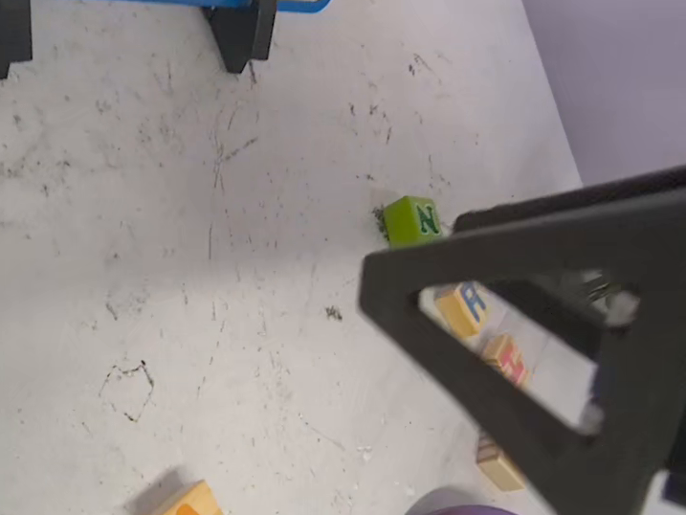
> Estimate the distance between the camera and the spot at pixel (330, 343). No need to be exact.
340 millimeters
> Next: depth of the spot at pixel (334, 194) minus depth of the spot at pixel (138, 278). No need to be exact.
128 millimeters
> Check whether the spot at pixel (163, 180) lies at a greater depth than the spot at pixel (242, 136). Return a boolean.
False
